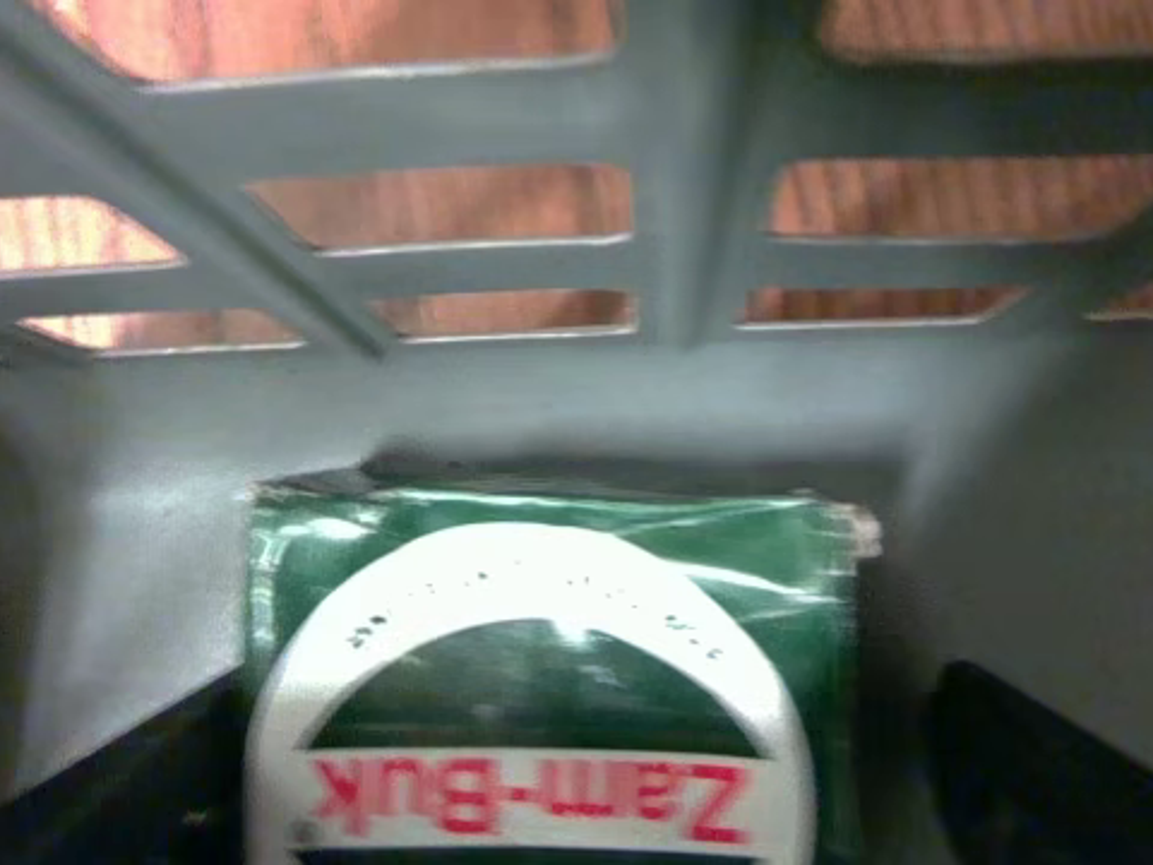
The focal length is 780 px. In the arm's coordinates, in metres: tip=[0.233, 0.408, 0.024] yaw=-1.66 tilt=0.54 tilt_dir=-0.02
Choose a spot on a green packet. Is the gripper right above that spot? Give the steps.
Green packet: pixel (551, 661)
Spot straight below the gripper: (588, 709)
Error right in the picture: about -0.003 m
Error up in the picture: about 0.010 m
Picture right, in the arm's axes = (cos(yaw), sin(yaw)) = (cos(-1.66), sin(-1.66)) = (-0.089, -0.996)
Picture up, in the arm's axes = (-sin(yaw), cos(yaw)) = (0.996, -0.089)
Move = error right * picture right + error up * picture up = -0.003 * (-0.089, -0.996) + 0.010 * (0.996, -0.089) = (0.010, 0.002) m
Goal = tip + move = (0.233, 0.408) + (0.010, 0.002) = (0.243, 0.410) m
Length of the move = sqrt(0.010^2 + 0.002^2) = 0.010 m
Lined up (within 0.02 m)? 0.010 < 0.02, so yes
